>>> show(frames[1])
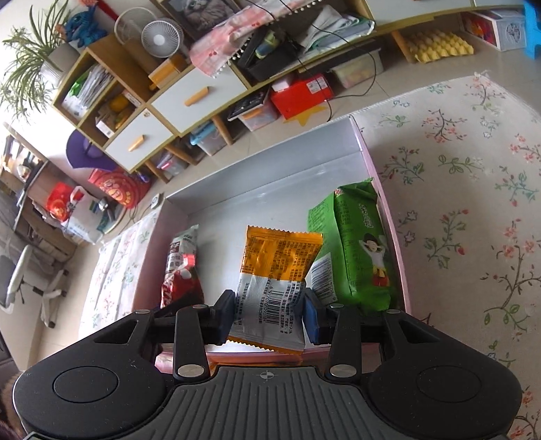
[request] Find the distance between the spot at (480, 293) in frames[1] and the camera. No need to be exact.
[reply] Roughly 13 centimetres.
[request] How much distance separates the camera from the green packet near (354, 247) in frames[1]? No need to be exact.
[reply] Roughly 15 centimetres.
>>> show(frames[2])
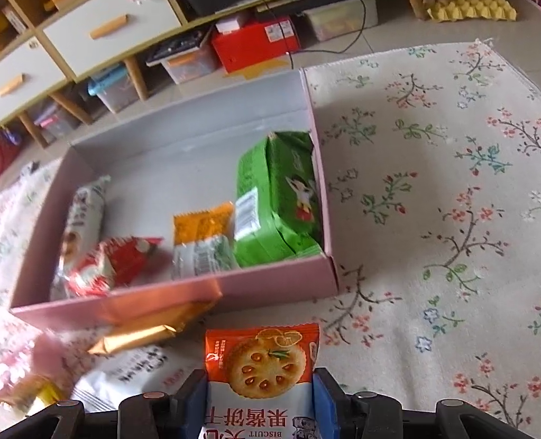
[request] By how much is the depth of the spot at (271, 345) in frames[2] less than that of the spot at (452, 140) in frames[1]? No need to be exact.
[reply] 8 centimetres.
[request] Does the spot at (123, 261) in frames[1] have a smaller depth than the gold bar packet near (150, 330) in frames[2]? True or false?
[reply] False.
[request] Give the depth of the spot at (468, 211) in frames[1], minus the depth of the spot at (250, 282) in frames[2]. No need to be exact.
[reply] -6 centimetres.
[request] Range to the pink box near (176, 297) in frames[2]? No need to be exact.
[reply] Roughly 23 centimetres.
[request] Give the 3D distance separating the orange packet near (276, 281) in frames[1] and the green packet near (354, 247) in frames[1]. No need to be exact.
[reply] Roughly 5 centimetres.
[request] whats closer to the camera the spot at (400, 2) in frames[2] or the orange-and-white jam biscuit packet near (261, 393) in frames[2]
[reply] The orange-and-white jam biscuit packet near (261, 393) in frames[2].
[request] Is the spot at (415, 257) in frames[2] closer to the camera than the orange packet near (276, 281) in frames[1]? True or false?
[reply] False.
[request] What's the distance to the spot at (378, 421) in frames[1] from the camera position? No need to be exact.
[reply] Roughly 4 centimetres.
